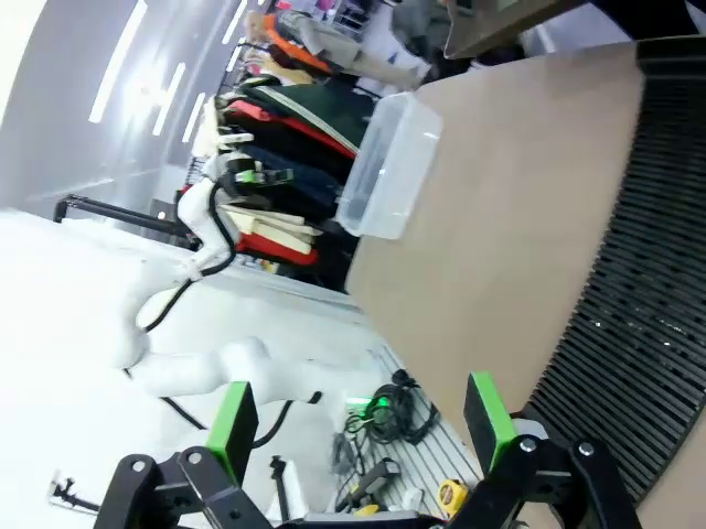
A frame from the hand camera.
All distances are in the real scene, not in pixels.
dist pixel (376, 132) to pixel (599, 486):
91.8 centimetres.
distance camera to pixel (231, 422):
12.3 centimetres.
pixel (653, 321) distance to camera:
28.2 centimetres.
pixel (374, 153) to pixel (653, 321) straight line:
75.0 centimetres.
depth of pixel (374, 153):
92.1 centimetres.
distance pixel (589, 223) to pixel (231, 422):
43.1 centimetres.
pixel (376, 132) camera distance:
91.0 centimetres.
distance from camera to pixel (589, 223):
40.1 centimetres.
